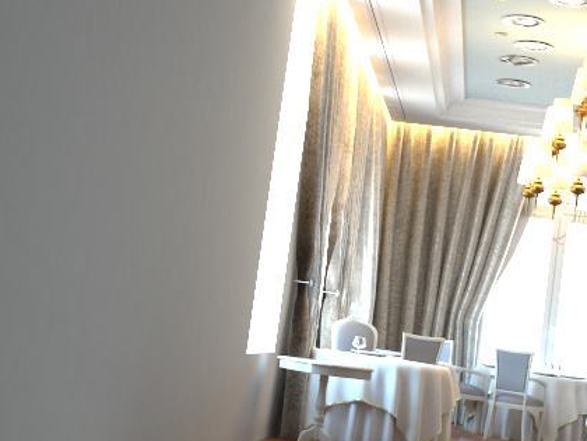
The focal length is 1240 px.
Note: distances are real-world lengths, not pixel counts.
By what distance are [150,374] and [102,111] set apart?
1.95m

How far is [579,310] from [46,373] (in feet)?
64.4

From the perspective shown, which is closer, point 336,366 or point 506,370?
point 336,366

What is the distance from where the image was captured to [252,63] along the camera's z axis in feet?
28.2

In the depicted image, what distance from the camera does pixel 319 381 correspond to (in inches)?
452

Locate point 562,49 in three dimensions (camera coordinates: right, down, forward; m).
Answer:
(2.88, -1.83, 13.23)

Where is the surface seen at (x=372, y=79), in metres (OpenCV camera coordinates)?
(0.99, -1.78, 15.52)

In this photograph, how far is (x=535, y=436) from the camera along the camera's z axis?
1544 cm

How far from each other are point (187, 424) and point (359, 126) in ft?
21.8

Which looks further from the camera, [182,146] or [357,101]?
[357,101]

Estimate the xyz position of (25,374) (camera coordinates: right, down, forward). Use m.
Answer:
(-1.07, 0.61, 4.98)

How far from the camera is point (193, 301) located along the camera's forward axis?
774cm

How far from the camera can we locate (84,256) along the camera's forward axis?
18.1 ft

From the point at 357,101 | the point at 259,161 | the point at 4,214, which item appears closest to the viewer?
the point at 4,214

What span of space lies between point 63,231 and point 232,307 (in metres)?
3.88

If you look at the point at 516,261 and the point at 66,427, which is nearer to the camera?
the point at 66,427

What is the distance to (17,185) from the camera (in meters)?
4.63

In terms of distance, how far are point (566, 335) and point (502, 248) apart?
284 inches

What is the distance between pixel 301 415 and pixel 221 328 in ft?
9.73

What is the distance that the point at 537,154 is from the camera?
39.6ft

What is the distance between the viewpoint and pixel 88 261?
18.3 ft

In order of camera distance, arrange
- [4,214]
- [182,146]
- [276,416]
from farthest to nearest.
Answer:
[276,416]
[182,146]
[4,214]

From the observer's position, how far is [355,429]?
11246 millimetres
